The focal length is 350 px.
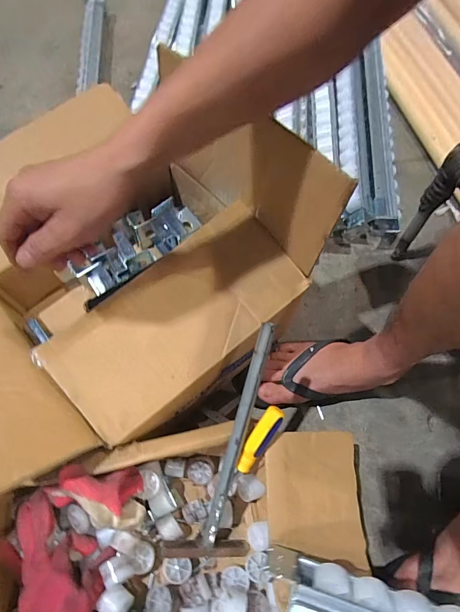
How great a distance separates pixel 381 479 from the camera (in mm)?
487

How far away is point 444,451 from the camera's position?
515 mm

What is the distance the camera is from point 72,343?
1.262ft

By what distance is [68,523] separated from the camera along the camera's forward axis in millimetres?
385

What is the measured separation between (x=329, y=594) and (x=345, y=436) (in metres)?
0.189

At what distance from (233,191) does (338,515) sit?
1.383 ft

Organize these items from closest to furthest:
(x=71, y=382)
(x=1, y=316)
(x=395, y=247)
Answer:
(x=71, y=382), (x=1, y=316), (x=395, y=247)

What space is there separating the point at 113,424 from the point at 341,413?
0.351 metres

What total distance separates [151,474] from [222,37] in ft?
1.400

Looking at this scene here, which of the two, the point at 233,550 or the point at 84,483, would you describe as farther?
the point at 233,550

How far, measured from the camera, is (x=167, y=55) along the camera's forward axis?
0.439m

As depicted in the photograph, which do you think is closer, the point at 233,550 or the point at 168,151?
the point at 168,151

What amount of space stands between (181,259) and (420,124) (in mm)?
716

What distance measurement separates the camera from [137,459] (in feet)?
1.170

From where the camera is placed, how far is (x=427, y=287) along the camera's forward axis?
12.22 inches

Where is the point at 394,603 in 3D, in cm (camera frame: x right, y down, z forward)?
(15.1, 27.5, 28.0)

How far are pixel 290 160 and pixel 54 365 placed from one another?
32.3 cm

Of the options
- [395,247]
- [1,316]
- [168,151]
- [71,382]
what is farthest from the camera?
[395,247]

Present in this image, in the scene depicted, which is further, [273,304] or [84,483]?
[273,304]

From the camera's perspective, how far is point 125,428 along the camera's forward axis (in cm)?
36.0

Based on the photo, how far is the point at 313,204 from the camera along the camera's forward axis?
389 mm

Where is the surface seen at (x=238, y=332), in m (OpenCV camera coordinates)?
(0.009, 0.042, 0.422)

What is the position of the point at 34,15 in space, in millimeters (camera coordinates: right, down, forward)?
(-517, -719, 1074)
